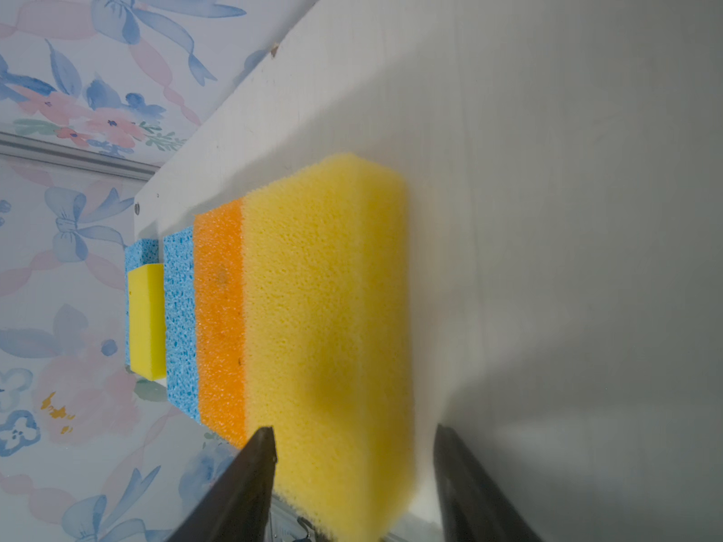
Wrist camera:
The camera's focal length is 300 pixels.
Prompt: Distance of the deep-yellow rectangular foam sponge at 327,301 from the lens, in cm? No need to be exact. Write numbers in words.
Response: Ten centimetres

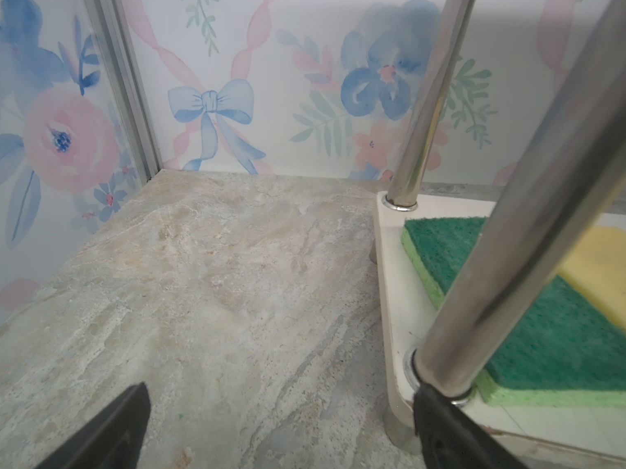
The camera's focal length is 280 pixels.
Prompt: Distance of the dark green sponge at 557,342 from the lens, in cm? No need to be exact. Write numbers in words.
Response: Fourteen centimetres

